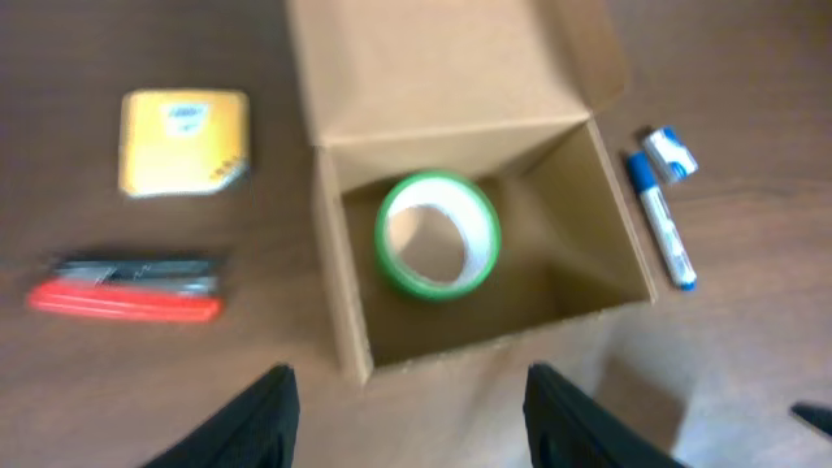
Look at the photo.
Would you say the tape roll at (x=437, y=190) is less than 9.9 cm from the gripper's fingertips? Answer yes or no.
No
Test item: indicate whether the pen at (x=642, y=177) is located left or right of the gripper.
Right
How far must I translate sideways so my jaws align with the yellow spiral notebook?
16.8 cm to the left
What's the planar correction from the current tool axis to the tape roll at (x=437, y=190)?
1.6 cm to the right, 4.1 cm down
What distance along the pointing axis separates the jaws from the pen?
About 32.1 cm
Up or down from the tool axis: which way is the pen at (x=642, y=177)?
Down
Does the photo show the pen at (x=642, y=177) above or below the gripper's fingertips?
Above
